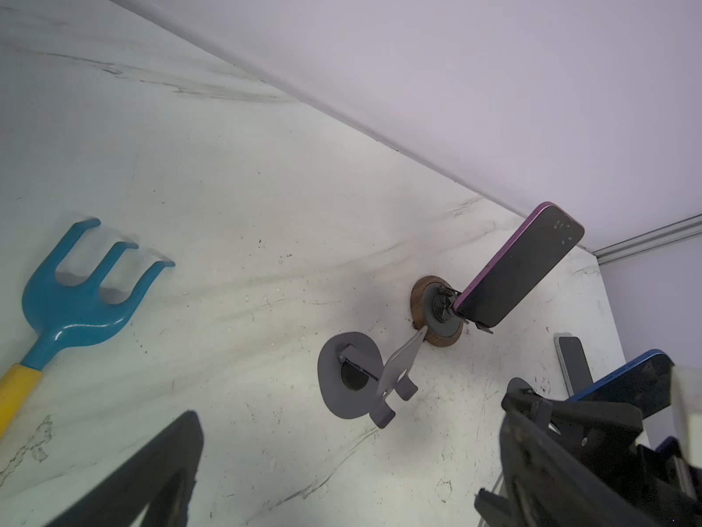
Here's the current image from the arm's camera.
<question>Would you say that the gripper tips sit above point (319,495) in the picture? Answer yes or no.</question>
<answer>Yes</answer>
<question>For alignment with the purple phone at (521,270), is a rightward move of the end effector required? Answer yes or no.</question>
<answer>Yes</answer>
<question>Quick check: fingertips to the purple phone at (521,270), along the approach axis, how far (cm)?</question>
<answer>22 centimetres</answer>
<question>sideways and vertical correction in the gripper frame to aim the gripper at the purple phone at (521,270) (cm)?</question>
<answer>Right by 18 centimetres / down by 7 centimetres</answer>
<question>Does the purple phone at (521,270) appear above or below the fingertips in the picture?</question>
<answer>Above</answer>
